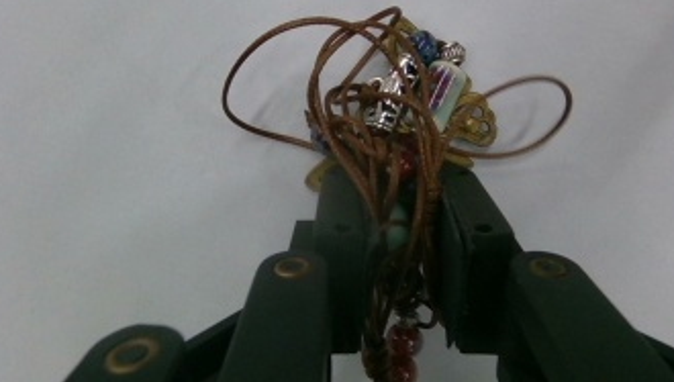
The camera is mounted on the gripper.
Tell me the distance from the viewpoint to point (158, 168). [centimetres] roughly 11.3 centimetres
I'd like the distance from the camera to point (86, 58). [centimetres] roughly 11.2 centimetres
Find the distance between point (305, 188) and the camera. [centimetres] roughly 11.3 centimetres
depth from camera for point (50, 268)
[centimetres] roughly 11.3 centimetres
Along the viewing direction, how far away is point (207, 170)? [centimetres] roughly 11.3 centimetres
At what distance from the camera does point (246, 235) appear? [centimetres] roughly 11.3 centimetres
